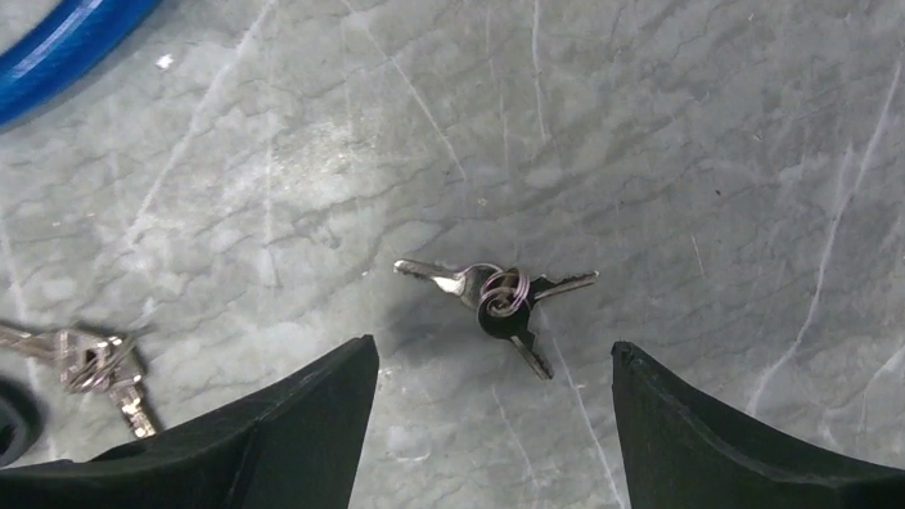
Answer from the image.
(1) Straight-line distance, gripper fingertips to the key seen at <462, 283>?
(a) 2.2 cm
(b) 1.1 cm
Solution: (a) 2.2 cm
